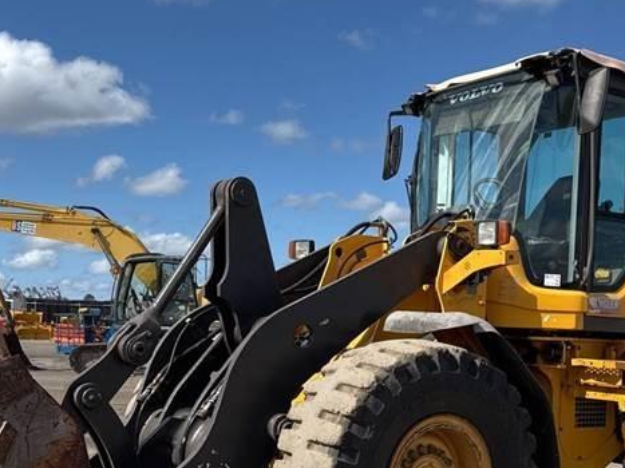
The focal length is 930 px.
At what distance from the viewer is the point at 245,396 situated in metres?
4.47

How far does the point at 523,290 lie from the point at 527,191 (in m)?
0.69

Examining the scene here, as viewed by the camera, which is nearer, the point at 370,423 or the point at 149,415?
the point at 370,423

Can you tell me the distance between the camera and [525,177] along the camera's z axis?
19.5 feet

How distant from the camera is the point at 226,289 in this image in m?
4.94

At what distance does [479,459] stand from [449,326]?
701 mm

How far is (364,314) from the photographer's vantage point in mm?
4968

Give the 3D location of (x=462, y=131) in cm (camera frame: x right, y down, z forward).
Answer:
(103, -69, 646)

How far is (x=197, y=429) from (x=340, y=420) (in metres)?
0.88

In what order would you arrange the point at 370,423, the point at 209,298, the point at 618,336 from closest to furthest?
1. the point at 370,423
2. the point at 209,298
3. the point at 618,336

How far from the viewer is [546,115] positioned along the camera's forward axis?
5883 millimetres

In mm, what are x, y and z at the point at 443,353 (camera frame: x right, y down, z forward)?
(650, 593, 4573)

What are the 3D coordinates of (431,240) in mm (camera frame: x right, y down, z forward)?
(681, 39, 5335)

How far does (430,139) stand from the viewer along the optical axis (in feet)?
22.2

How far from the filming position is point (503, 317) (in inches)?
220

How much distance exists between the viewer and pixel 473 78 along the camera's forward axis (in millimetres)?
6392

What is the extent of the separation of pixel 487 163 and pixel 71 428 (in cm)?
353

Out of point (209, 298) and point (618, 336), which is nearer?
point (209, 298)

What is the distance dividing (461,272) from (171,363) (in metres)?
1.73

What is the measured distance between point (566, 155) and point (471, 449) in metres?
2.16

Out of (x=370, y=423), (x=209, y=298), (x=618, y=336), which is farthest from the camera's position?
(x=618, y=336)

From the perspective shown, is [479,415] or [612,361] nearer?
[479,415]

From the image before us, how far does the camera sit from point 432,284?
17.5 feet
